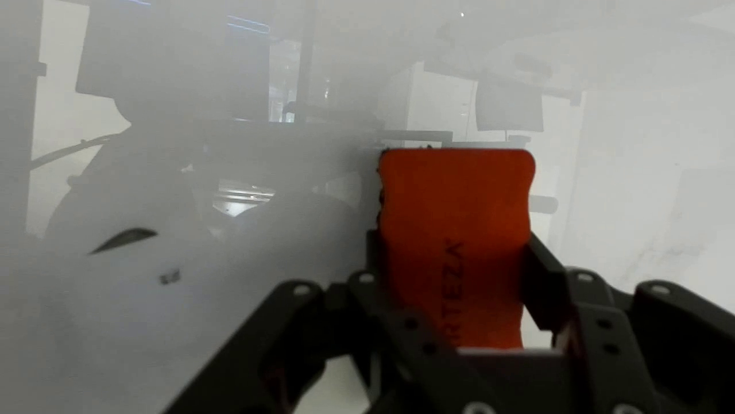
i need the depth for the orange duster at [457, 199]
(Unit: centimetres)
14.7cm
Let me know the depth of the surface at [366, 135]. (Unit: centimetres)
17.2cm
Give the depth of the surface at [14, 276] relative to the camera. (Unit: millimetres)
138mm
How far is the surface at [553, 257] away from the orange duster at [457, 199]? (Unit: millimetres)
37mm
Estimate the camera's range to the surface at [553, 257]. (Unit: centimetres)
14.0cm
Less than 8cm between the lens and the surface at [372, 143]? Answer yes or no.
no
